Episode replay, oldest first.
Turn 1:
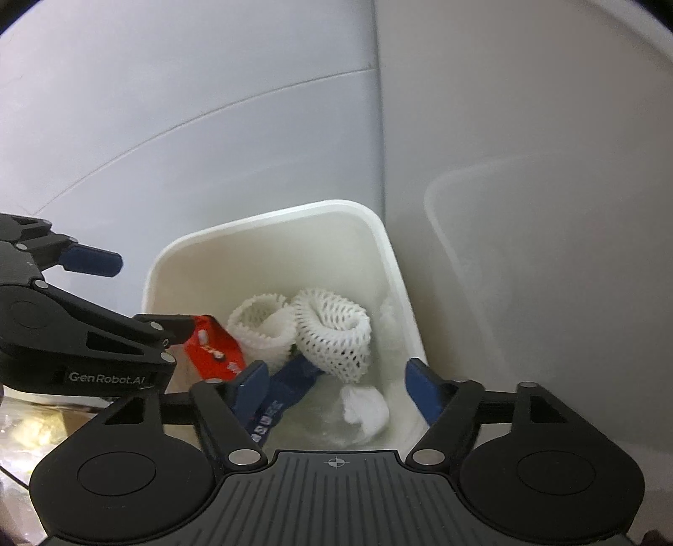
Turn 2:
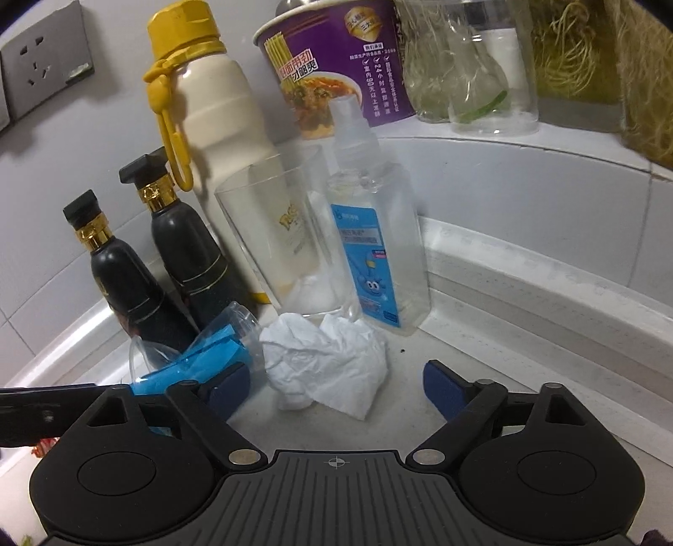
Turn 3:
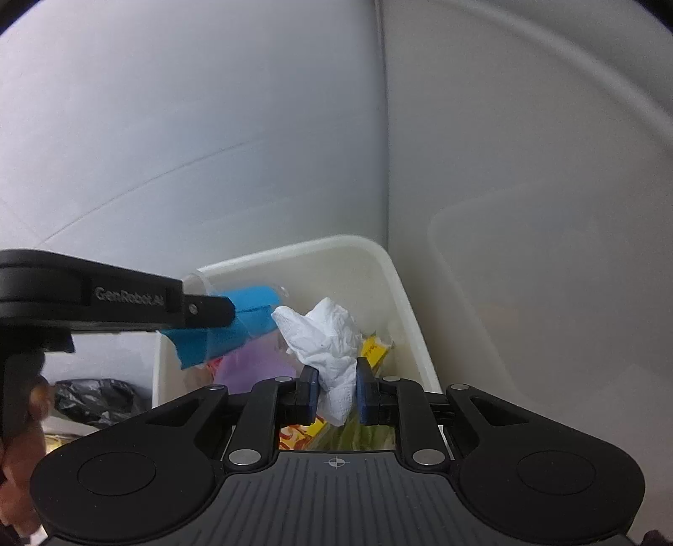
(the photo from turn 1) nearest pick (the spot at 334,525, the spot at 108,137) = The spot at 334,525.
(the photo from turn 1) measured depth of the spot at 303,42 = 140 millimetres.
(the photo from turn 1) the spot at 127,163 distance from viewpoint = 179 millimetres.
